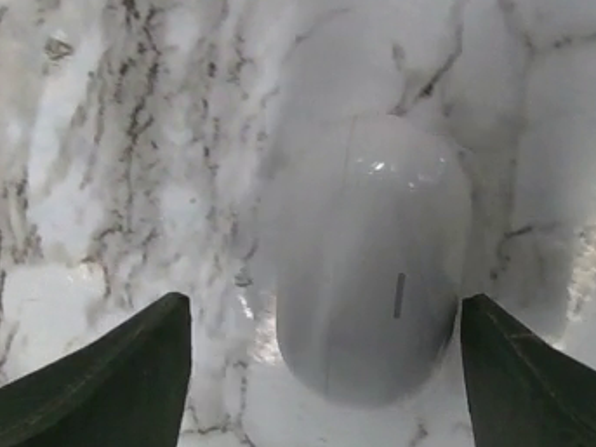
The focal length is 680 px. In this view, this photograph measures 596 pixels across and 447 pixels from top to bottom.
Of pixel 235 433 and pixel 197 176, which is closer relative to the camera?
pixel 197 176

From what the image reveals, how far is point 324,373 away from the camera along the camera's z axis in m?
0.160

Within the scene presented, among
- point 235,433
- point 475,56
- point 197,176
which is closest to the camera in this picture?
point 475,56

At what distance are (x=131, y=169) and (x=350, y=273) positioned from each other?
6.1cm

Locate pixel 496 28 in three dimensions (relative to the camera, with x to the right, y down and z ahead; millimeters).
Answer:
(42, -41, 140)

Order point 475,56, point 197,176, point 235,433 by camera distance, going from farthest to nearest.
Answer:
point 235,433 → point 197,176 → point 475,56

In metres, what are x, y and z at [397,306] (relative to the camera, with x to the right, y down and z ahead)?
(0.022, 0.019, 0.151)

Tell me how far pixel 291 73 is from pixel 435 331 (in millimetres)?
67

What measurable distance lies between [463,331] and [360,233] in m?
0.032

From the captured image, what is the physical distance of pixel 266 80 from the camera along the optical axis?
156mm

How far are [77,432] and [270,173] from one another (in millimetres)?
85

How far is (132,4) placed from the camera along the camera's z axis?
6.22 inches

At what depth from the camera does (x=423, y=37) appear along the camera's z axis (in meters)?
0.144

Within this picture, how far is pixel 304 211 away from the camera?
0.161 meters

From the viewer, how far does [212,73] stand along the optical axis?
0.158 m

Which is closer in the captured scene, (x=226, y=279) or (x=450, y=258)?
(x=450, y=258)

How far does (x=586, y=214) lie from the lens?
14.7 cm

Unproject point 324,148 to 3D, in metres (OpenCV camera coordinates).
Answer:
(0.006, -0.017, 0.157)

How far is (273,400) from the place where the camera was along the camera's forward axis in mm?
182

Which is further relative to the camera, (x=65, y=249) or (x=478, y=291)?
(x=65, y=249)

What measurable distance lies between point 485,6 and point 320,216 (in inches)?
2.28

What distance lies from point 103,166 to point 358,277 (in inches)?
2.76

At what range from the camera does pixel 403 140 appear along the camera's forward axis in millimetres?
150
